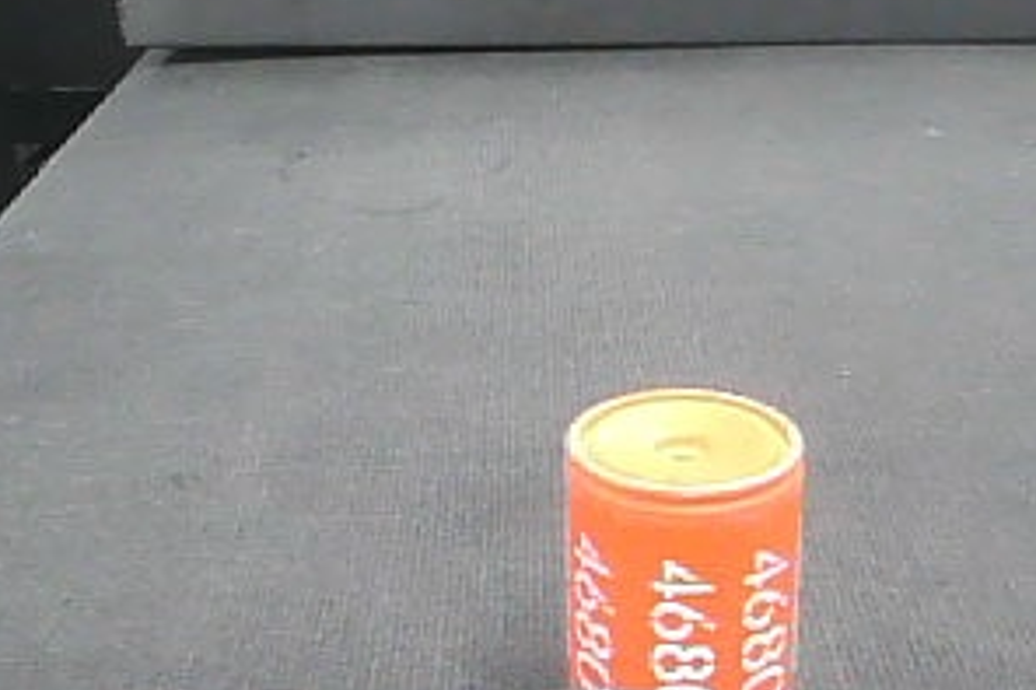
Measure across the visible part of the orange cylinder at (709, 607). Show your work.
Physical size: about 4.3 cm
Edge pixels: (568, 607), (796, 607)
Apparent size = 796 - 568 = 228 px
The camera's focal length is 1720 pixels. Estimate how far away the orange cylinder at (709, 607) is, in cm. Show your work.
Distance from the camera = focal length * physical size / apparent size = 1720 * 4.3 / 228 = 32.4 cm
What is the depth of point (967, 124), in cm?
78.3
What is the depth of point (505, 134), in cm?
78.8
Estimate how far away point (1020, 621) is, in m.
0.41
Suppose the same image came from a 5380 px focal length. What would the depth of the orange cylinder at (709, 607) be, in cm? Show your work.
Distance from the camera = focal length * physical size / apparent size = 5380 * 4.3 / 228 = 101.5 cm
